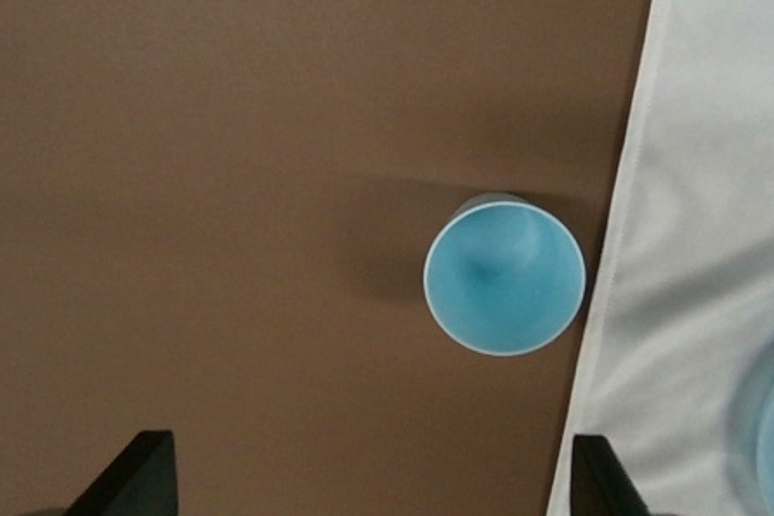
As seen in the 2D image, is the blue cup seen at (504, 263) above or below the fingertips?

above

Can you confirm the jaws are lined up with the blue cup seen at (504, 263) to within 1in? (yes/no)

no

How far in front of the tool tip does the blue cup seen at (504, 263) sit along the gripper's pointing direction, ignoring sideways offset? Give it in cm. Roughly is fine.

24cm

